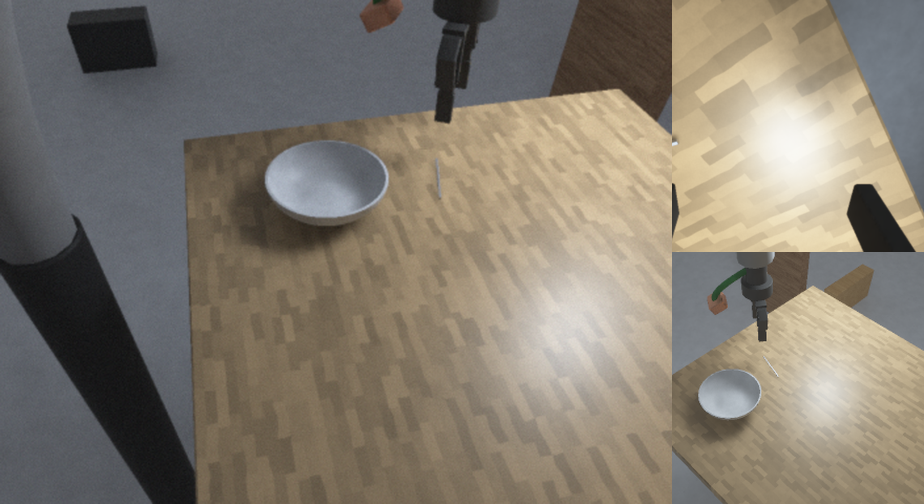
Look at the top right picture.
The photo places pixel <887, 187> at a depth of 20.1 cm.
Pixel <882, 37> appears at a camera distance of 110.6 cm.
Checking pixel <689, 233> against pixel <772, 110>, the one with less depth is pixel <772, 110>.
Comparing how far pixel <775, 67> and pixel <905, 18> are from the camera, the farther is pixel <905, 18>.
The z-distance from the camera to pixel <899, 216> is 21.8 cm.
